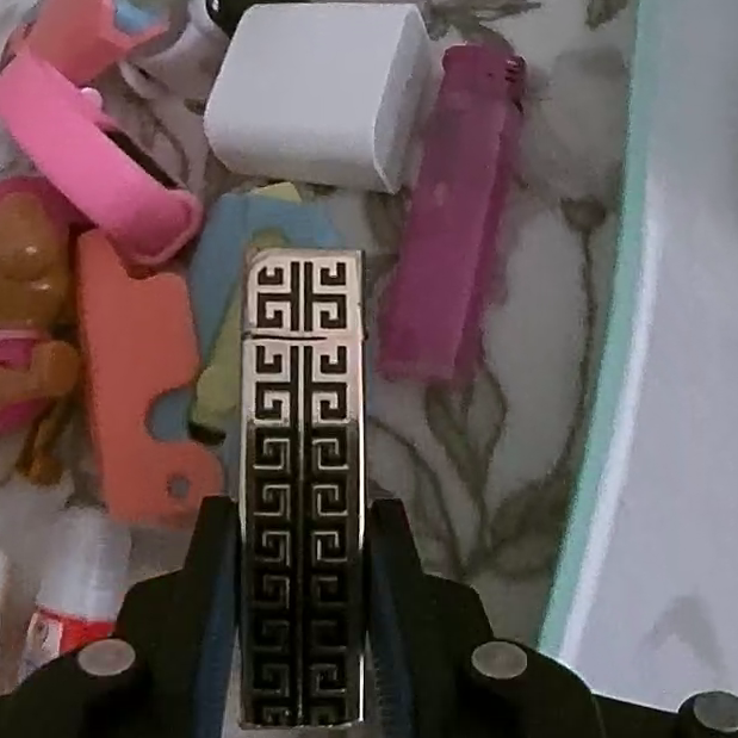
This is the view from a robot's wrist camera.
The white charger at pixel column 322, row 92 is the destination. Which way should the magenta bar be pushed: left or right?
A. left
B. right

A.

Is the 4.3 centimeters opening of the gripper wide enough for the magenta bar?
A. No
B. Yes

B.

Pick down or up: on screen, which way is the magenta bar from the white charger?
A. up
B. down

B.

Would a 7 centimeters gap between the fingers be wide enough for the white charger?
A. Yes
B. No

A.

